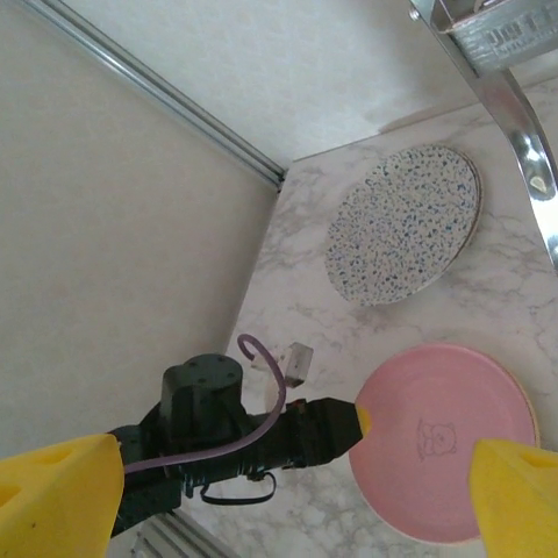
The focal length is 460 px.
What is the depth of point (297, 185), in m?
0.925
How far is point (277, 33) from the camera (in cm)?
64.9
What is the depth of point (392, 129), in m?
0.776
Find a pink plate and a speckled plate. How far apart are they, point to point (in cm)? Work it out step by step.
Pink plate: pixel (436, 398), depth: about 51.2 cm
Speckled plate: pixel (402, 226), depth: about 64.7 cm
Gap in the image plane: about 21.0 cm
Depth gap = 64.7 - 51.2 = 13.5 cm
Straight-line distance = sqrt(gap in the image plane^2 + depth gap^2) = sqrt(21.0^2 + 13.5^2) = 25.0 cm
